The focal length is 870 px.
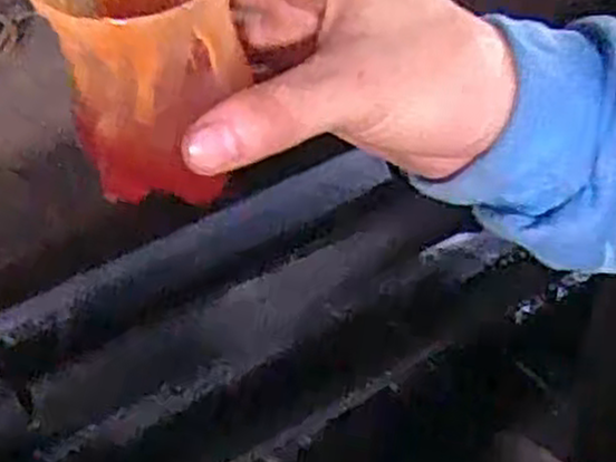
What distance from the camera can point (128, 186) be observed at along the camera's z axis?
27.2cm

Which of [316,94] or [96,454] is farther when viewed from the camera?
[96,454]

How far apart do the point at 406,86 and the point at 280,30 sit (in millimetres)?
66

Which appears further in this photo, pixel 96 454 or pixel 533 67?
pixel 96 454

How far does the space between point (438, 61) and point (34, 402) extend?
29.8 cm

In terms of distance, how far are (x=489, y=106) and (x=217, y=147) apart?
88mm

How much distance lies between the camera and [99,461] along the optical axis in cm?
47.7

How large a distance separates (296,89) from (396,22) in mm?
42

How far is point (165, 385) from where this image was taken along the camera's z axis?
50.0 centimetres

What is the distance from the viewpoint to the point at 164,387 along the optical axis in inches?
19.67

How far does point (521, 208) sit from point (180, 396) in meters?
0.255

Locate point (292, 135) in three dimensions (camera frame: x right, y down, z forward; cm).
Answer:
(-0.4, -2.8, 25.7)

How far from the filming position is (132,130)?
254 mm

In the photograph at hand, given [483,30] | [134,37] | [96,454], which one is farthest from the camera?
[96,454]

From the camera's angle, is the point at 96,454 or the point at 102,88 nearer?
the point at 102,88

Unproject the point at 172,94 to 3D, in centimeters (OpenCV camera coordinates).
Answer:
(-3.9, -3.9, 24.6)

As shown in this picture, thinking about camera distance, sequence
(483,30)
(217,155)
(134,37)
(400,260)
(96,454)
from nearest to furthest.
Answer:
(134,37) → (217,155) → (483,30) → (96,454) → (400,260)

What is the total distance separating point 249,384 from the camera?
0.516m

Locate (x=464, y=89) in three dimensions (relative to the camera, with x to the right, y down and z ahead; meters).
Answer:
(0.048, -0.043, 0.272)

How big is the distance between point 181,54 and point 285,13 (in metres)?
0.083

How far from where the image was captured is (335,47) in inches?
10.45

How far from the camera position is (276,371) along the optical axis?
1.725 feet

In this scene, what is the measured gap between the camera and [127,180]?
269mm
